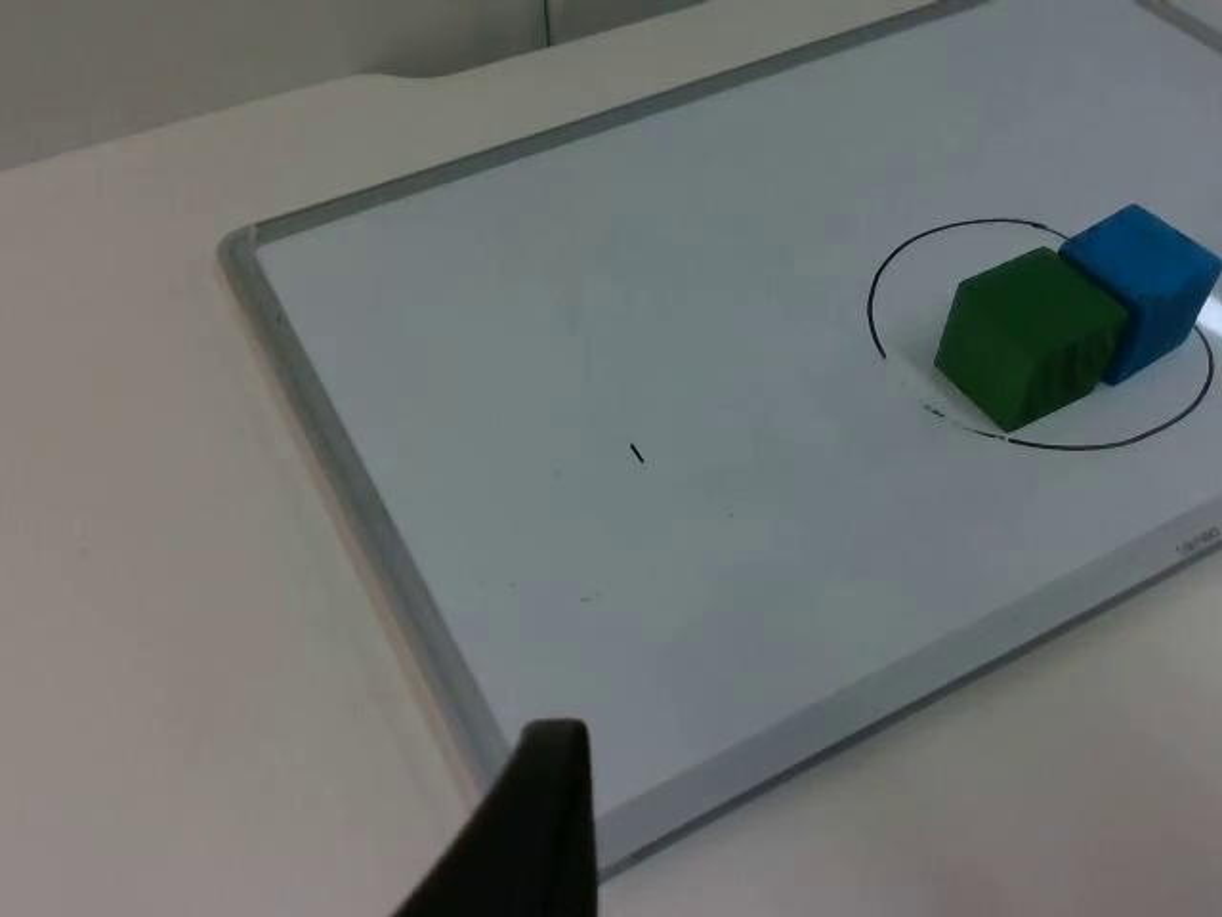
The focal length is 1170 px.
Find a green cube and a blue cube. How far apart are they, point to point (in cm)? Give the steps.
Green cube: pixel (1033, 329), depth ~ 47.8 cm
Blue cube: pixel (1159, 276), depth ~ 49.4 cm
Difference in the image plane ~ 6.2 cm
Depth difference = 49.4 - 47.8 = 1.6 cm
Total distance = sqrt(difference in the image plane**2 + depth difference**2) = sqrt(6.2**2 + 1.6**2) = 6.4 cm
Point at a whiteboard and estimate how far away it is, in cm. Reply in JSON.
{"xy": [642, 476], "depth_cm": 50.0}
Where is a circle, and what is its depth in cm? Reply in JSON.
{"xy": [1173, 392], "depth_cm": 52.1}
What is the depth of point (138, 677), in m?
0.446
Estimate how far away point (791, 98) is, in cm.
68.2
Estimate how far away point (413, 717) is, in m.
0.431
